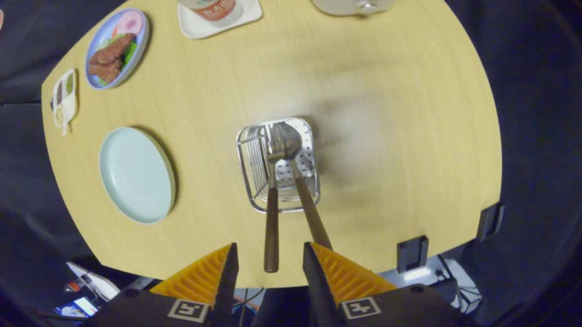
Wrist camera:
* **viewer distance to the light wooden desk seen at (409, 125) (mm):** 286
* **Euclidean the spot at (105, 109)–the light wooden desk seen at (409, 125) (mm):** 574
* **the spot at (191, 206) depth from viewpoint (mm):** 356
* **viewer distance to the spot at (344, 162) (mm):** 308
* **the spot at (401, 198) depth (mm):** 307
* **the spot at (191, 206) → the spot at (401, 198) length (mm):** 346
